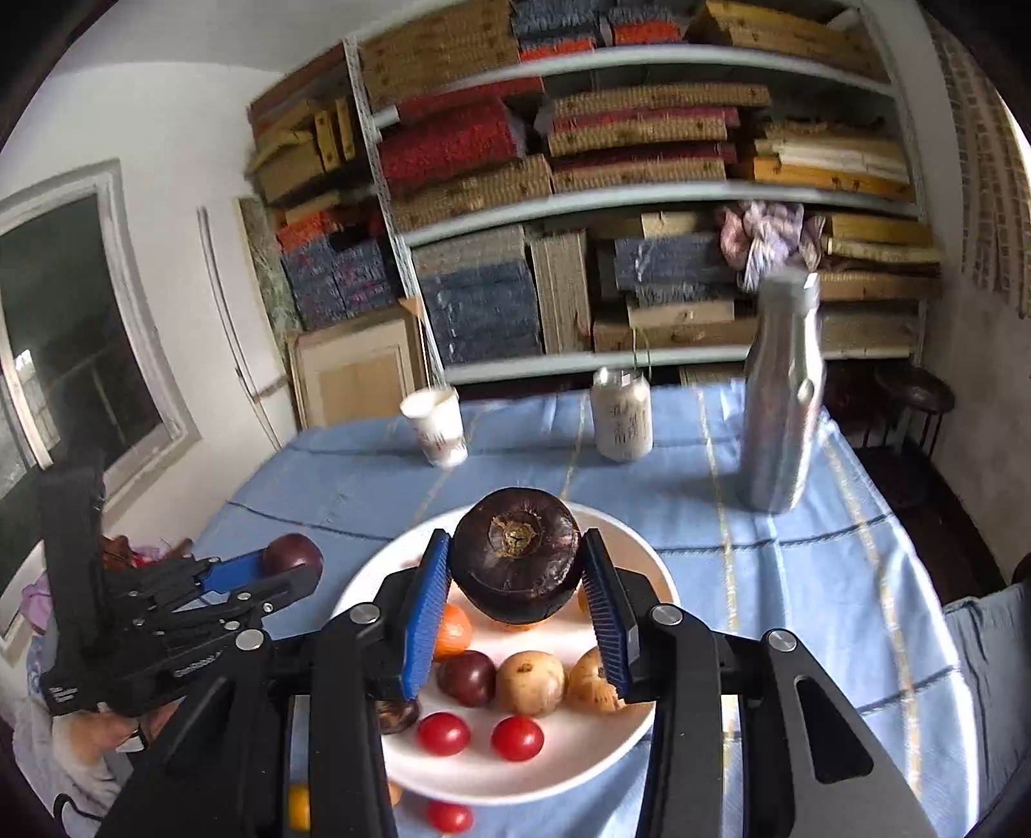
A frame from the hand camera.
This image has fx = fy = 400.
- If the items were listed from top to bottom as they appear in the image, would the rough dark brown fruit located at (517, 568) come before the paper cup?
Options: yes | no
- no
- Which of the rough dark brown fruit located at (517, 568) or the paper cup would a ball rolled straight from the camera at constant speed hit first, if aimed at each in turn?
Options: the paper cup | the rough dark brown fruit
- the rough dark brown fruit
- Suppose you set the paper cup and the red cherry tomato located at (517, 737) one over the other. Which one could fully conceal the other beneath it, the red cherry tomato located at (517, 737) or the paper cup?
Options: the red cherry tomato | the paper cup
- the paper cup
